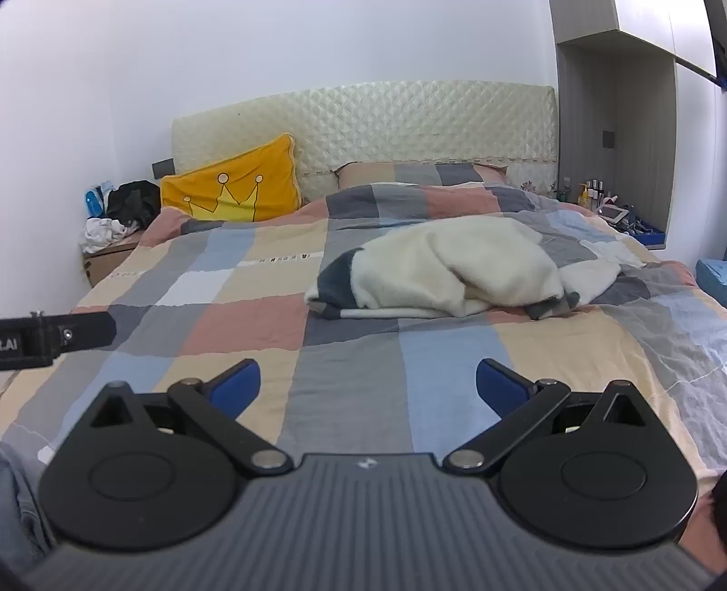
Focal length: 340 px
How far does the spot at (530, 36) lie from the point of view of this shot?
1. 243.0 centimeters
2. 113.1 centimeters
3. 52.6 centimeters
2

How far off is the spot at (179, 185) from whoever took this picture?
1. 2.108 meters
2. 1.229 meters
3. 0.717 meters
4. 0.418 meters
2

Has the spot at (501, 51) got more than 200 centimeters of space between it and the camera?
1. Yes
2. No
2

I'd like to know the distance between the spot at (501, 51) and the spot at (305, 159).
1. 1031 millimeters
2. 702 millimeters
1

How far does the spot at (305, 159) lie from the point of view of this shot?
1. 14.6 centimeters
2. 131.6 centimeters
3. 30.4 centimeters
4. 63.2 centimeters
2

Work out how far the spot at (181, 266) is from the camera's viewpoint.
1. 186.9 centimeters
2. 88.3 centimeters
2

